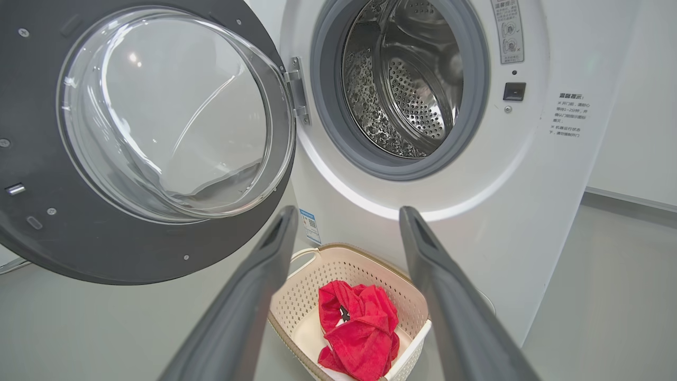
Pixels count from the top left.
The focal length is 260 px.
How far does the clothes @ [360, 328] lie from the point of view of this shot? 42 centimetres
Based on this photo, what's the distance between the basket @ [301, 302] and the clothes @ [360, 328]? 20 centimetres
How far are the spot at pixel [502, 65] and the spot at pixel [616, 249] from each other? 70 centimetres
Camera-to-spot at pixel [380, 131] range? 49 centimetres
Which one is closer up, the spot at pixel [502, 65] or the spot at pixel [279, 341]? The spot at pixel [502, 65]
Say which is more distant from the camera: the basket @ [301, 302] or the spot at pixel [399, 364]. The basket @ [301, 302]
